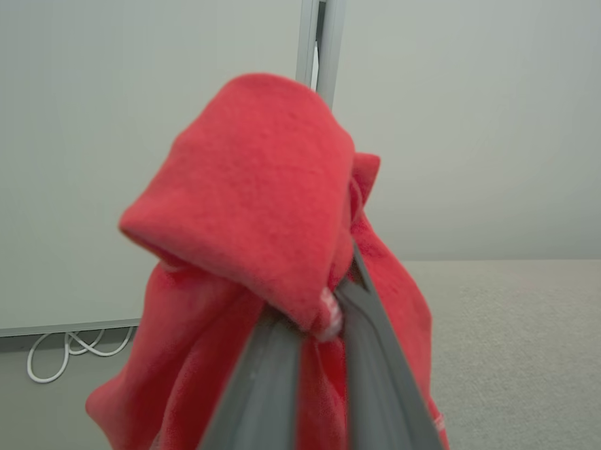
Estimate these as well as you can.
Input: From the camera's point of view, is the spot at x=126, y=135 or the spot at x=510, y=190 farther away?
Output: The spot at x=510, y=190.
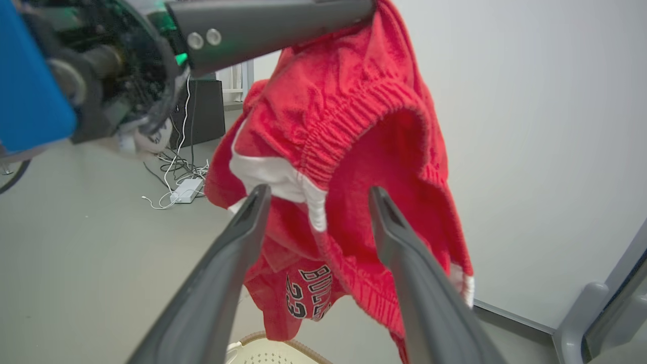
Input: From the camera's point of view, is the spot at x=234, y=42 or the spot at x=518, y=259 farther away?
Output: The spot at x=518, y=259.
